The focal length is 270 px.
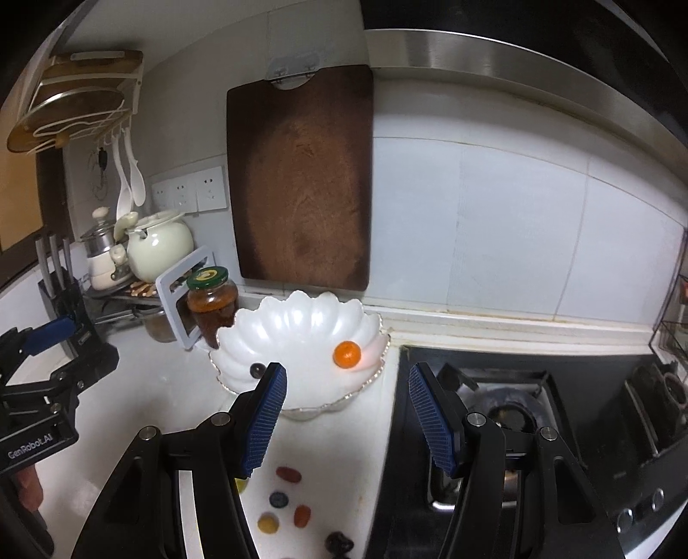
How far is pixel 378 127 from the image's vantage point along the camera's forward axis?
360mm

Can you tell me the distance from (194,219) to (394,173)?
44.6cm

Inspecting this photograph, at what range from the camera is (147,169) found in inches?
18.67

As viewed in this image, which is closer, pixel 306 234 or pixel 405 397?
pixel 405 397

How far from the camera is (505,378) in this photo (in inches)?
12.94

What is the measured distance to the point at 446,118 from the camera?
325mm

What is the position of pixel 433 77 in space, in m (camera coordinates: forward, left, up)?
(0.291, -0.134, 0.338)

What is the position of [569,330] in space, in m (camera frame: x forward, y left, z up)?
(0.423, -0.483, -0.076)

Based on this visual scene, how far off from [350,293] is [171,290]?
34.9cm

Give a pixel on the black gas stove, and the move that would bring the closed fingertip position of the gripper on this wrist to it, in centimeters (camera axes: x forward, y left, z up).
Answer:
(516, 409), offset (14.7, -22.3, -11.4)

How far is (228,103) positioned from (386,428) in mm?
597

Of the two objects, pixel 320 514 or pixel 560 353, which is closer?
pixel 320 514

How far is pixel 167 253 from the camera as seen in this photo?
430 millimetres

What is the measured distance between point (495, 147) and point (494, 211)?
0.110 metres

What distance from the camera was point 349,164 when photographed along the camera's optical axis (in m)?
0.373

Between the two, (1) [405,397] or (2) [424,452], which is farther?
(1) [405,397]

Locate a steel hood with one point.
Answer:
[495, 56]

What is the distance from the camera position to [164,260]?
1.398 feet

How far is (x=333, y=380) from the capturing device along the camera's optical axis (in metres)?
0.402

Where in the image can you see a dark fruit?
(339, 542)
